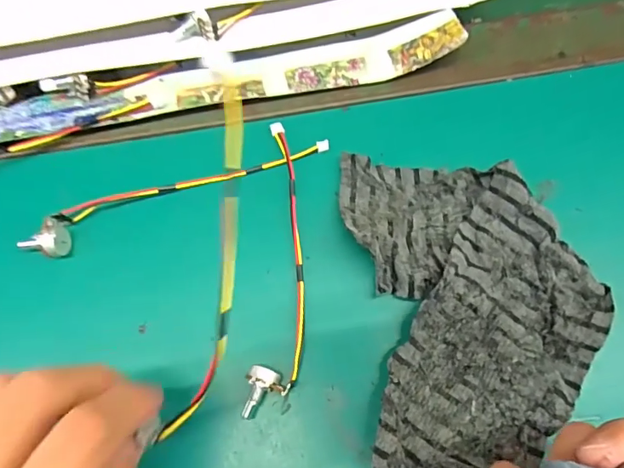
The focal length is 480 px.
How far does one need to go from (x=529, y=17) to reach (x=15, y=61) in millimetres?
325

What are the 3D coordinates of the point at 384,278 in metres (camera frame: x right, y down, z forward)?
(0.037, 0.023, 0.244)

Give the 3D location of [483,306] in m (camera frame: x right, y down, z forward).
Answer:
(0.088, 0.037, 0.241)

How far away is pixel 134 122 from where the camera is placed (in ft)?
0.958

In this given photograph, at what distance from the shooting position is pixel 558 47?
0.309 meters

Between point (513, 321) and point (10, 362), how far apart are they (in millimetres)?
291

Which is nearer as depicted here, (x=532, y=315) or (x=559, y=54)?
(x=532, y=315)

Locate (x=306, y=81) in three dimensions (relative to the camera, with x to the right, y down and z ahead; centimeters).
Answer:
(-0.3, -9.5, 29.7)

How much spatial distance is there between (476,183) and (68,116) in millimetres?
245

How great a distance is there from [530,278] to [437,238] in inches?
2.07

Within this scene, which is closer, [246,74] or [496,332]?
[496,332]

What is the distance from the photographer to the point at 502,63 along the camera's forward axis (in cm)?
30.3

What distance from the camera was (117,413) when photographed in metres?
0.156

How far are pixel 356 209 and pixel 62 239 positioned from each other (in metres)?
0.162

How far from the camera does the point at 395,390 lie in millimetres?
231

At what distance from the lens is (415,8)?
306 mm

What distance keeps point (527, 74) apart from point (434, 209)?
0.114 m

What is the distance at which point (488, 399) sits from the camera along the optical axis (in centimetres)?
23.1

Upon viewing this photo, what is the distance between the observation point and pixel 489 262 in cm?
24.8

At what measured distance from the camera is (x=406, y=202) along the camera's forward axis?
0.871ft
